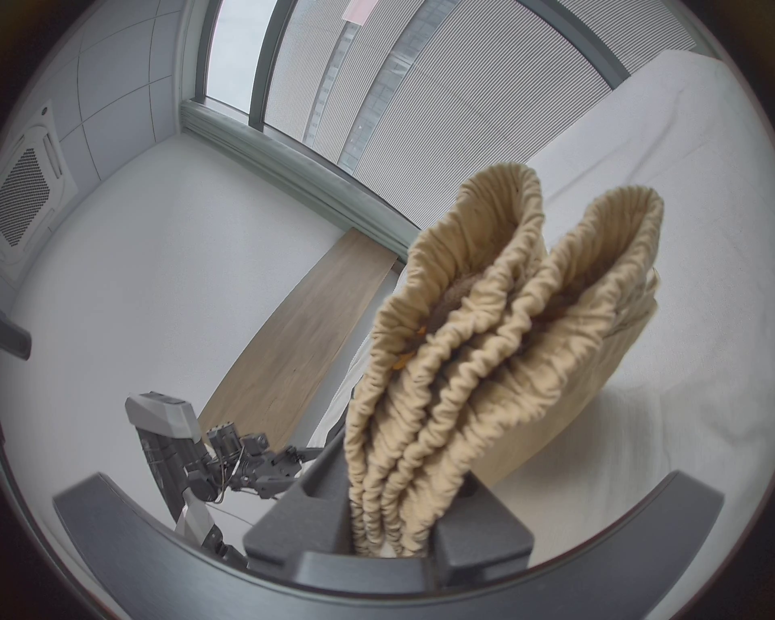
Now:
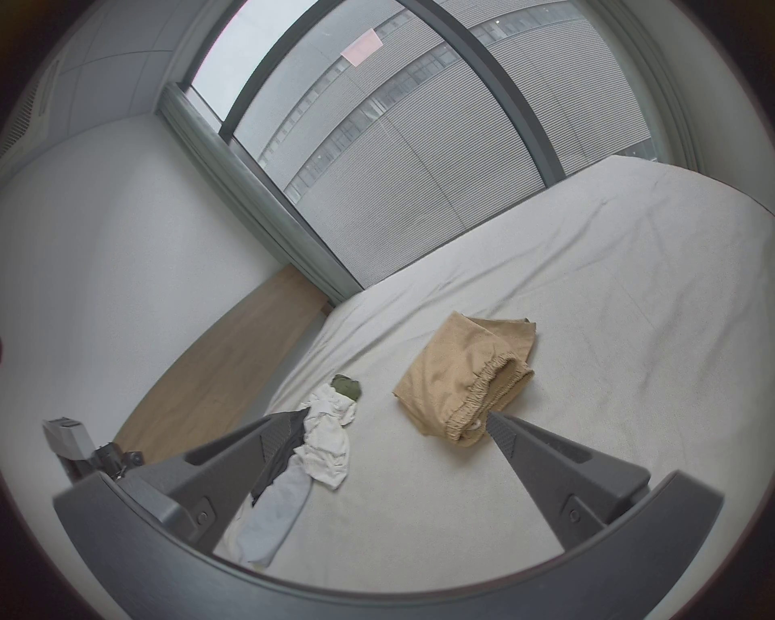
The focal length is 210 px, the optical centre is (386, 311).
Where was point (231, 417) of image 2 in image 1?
[311, 385]
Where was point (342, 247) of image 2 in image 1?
[403, 200]
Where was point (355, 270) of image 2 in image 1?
[421, 222]
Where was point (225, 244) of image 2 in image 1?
[285, 223]
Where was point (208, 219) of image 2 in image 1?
[263, 204]
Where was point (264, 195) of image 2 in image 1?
[311, 167]
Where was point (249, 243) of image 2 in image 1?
[308, 217]
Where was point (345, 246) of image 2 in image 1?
[406, 199]
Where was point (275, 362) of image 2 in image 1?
[352, 327]
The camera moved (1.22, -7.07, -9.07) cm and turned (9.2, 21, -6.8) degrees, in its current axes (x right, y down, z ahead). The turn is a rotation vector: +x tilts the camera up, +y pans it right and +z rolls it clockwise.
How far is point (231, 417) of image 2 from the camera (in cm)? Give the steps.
Same point in image 1: (311, 385)
Lens distortion: too large to triangulate
Depth: about 76.1 cm
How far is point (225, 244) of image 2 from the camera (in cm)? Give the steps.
Same point in image 1: (285, 223)
Lens distortion: too large to triangulate
Depth: about 112.6 cm
